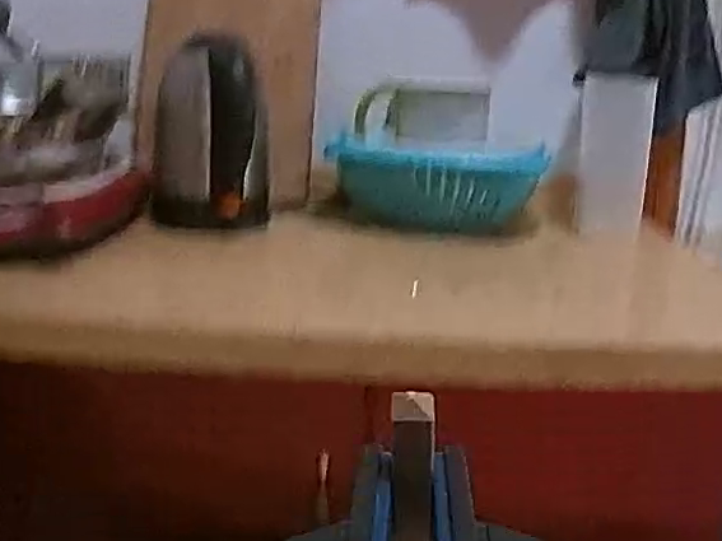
Query: Report the longest visible dimension of the kettle.
Result: At full length, the kettle measures close to 223 millimeters.
Query: I'd like the distance from the camera to the teal basket.
Result: The teal basket appears at a camera distance of 900 millimeters.
Query: Please tell me the depth of the kettle as seen from the camera.
Result: The kettle sits 843 millimeters from the camera.
